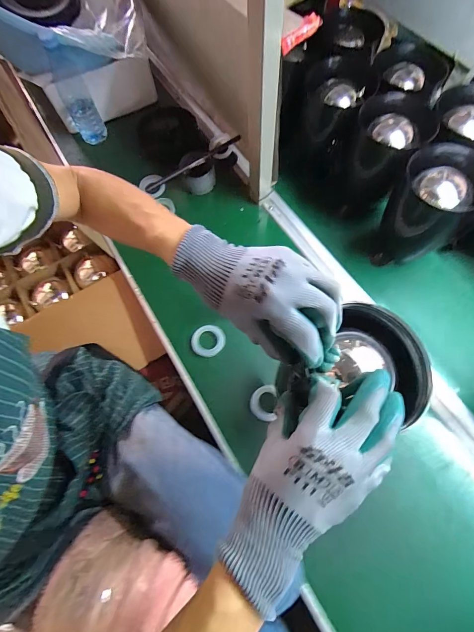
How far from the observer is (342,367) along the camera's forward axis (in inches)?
12.88

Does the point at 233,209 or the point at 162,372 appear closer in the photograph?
the point at 162,372

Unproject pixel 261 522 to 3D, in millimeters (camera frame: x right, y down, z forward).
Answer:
(19, 156, 236)

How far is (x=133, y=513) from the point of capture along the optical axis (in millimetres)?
465

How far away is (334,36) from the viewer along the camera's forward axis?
65.0cm

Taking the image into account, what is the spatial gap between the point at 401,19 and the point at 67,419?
3.988 feet

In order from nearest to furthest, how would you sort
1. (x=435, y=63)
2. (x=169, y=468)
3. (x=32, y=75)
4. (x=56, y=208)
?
(x=56, y=208) → (x=169, y=468) → (x=435, y=63) → (x=32, y=75)

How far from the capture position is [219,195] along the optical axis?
0.72 meters

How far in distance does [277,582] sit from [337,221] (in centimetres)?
64.9

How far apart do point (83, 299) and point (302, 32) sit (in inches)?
24.70

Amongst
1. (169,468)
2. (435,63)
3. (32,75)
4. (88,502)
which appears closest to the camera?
(169,468)

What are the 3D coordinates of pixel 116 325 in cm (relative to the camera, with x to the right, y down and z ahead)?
(-26.9, 2.0, 69.8)

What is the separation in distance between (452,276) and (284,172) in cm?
40.5

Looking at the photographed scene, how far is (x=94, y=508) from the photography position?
469 millimetres

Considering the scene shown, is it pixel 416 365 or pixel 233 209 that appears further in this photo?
pixel 233 209

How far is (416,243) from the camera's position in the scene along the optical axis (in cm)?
59.2

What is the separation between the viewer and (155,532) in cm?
42.9

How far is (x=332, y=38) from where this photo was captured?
655 millimetres

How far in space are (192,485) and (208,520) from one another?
1.81 inches

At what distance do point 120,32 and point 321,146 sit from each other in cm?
48.3

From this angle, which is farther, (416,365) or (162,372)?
(162,372)

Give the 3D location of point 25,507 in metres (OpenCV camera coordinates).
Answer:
(-0.237, 0.214, 0.350)

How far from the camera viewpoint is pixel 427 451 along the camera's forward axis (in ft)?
1.66
